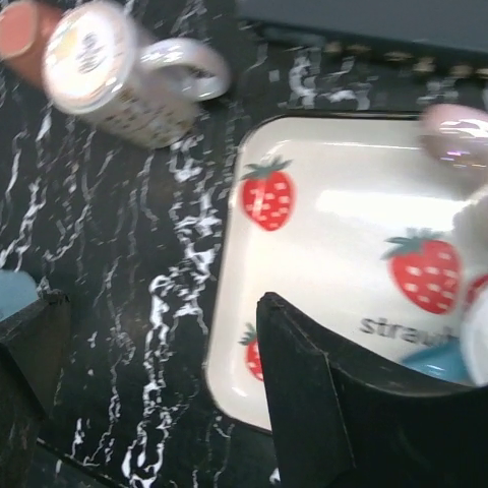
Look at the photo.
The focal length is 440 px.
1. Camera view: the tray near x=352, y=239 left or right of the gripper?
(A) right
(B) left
A
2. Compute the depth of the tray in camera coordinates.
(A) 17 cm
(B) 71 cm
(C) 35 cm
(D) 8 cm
C
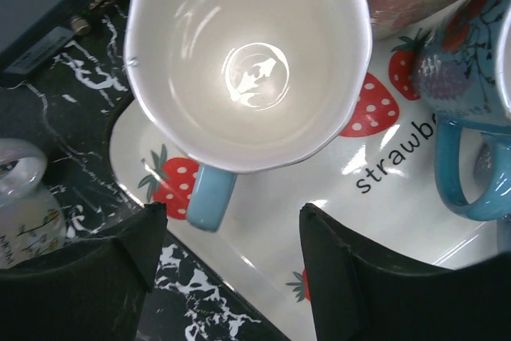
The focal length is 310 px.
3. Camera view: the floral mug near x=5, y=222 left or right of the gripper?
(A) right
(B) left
B
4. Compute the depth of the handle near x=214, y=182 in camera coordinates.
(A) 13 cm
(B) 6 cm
A
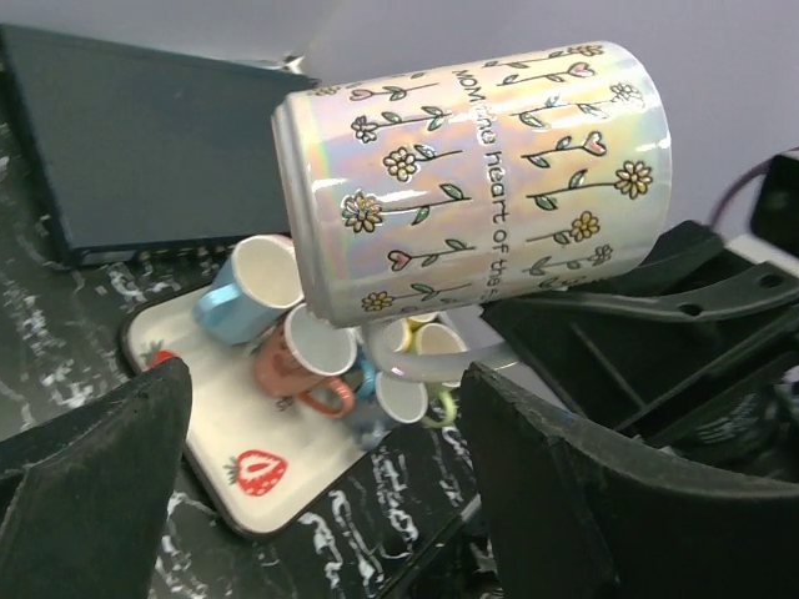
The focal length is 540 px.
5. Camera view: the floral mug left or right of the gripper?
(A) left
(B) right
B
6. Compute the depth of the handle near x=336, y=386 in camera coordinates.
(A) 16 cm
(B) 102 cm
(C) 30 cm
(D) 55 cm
D
